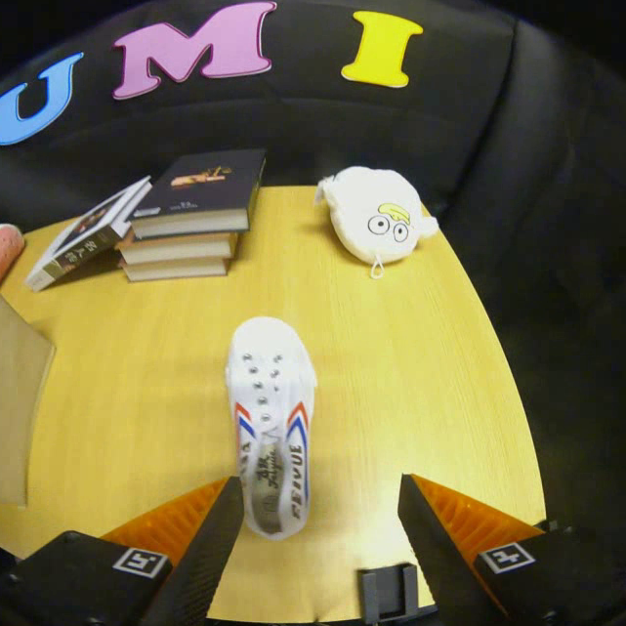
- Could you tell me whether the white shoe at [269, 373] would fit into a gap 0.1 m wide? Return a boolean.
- True
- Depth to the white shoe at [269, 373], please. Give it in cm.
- 30.5 cm
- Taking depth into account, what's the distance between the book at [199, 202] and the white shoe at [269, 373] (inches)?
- 10.7 in
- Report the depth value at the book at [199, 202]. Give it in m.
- 0.343 m
